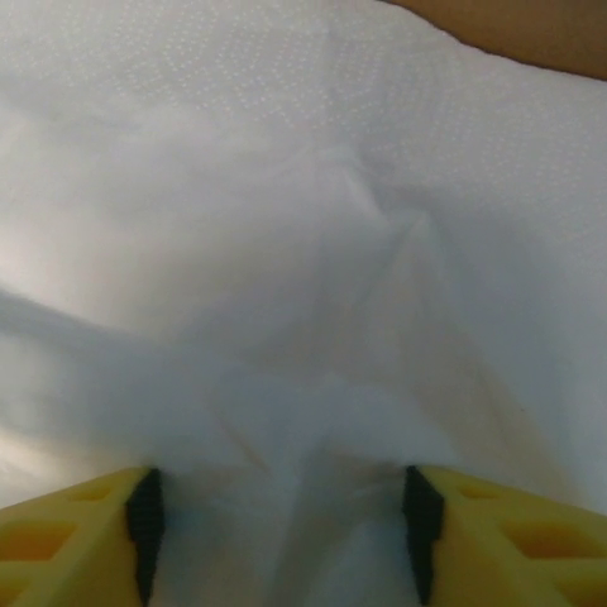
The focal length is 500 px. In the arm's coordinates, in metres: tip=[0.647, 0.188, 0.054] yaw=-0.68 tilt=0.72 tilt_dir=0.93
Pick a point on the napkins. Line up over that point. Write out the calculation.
Napkins: at (249, 228)
Spot straight below the gripper: (282, 492)
Error right in the image ≈ -0.004 m
Error up in the image ≈ 0.047 m
Image right, in the arm's axes = (cos(yaw), sin(yaw)) = (cos(-0.68), sin(-0.68)) = (0.778, -0.629)
Image up, in the arm's axes = (-sin(yaw), cos(yaw)) = (0.629, 0.778)
Move = error right · image right + error up · image up = -0.004 · (0.778, -0.629) + 0.047 · (0.629, 0.778) = (0.026, 0.039) m
New position = tip + move = (0.647, 0.188) + (0.026, 0.039) = (0.673, 0.227) m
Length of the move = √(0.026² + 0.039²) = 0.047 m
Already lined up (within 0.02 m)? 0.047 ≥ 0.02, so no
